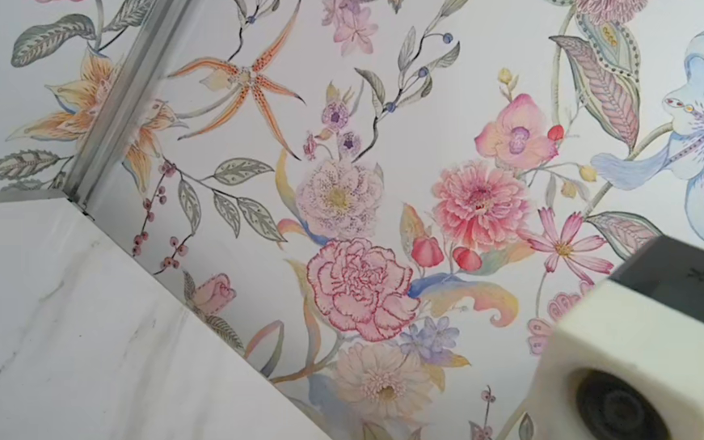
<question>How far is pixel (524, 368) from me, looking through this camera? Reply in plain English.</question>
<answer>The range from the camera to pixel (524, 368) is 68.5 cm.</answer>
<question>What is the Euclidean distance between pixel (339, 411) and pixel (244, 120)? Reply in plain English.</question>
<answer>The estimated distance from pixel (244, 120) to pixel (339, 411) is 40.5 cm.</answer>
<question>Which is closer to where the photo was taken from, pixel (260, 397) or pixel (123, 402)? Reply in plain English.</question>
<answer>In this photo, of pixel (260, 397) and pixel (123, 402), the one closer to the camera is pixel (123, 402).</answer>
